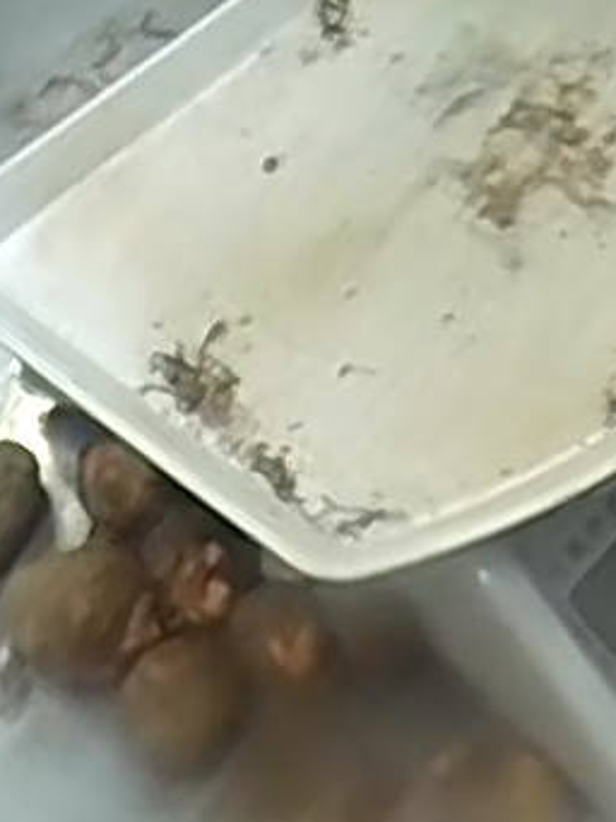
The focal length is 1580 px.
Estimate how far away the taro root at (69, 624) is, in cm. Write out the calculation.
Edge pixels: (11, 648), (149, 577)
Real size ~ 5.2 cm
Size in pixels = sqrt((149 - 11)**2 + (648 - 577)**2) = 155 px
Depth = focal length * real size / size in pixels = 1580 * 5.2 / 155 = 53.0 cm
